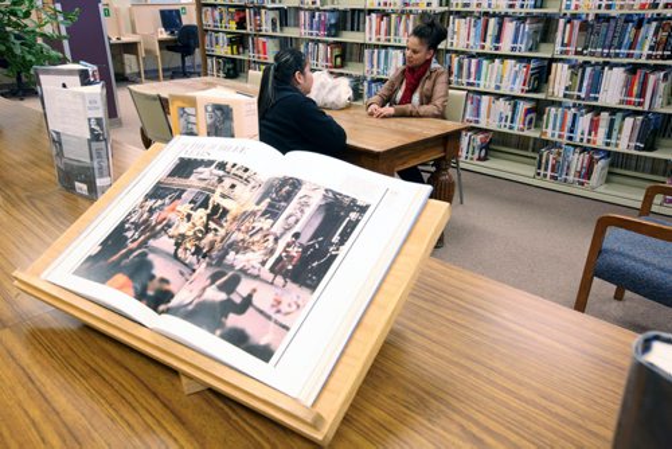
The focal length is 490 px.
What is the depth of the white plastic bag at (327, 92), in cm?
313.3
